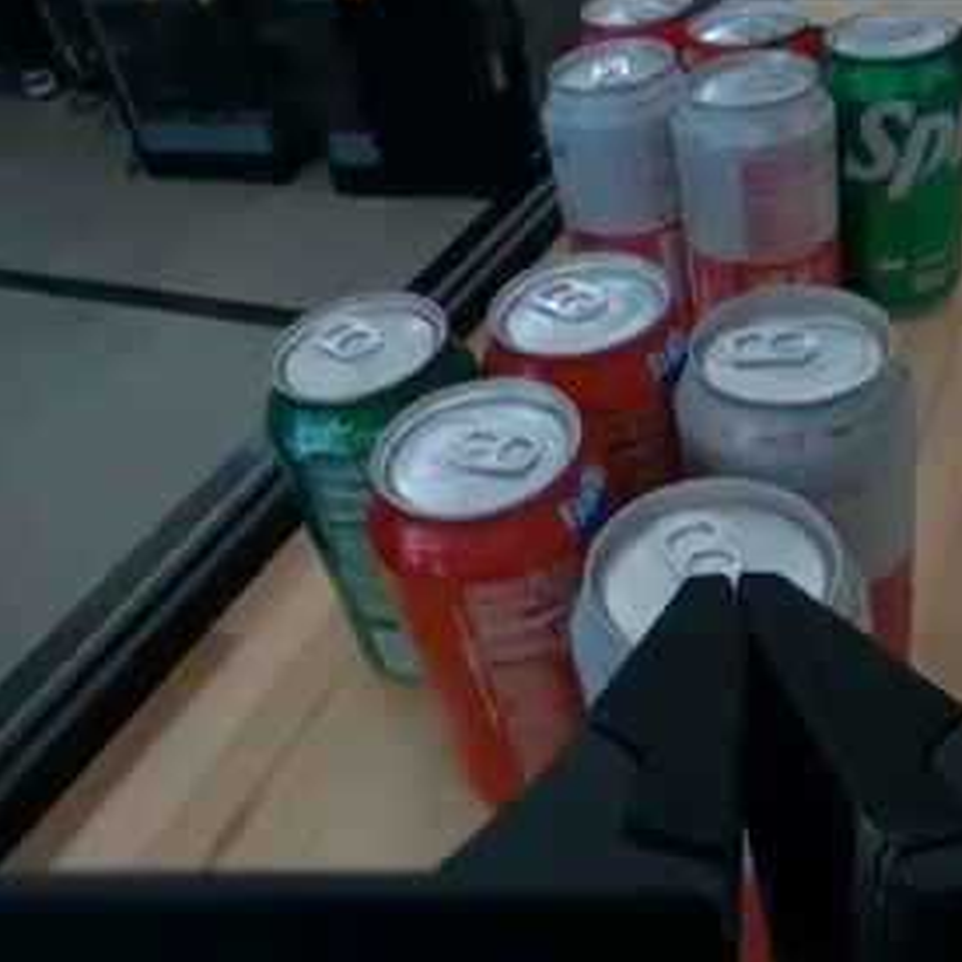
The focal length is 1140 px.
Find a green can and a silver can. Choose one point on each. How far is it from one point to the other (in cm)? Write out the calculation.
Green can: at (900, 85), depth ≈ 45.0 cm
Silver can: at (799, 411), depth ≈ 28.3 cm
Gap across the image ≈ 14.9 cm
Depth gap = 45.0 - 28.3 = 16.7 cm
Total distance = √(gap across the image² + depth gap²) = √(14.9² + 16.7²) = 22.4 cm
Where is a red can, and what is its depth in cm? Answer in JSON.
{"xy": [487, 508], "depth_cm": 27.0}
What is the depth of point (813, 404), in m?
0.283
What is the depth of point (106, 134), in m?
3.378
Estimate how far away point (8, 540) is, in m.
1.898
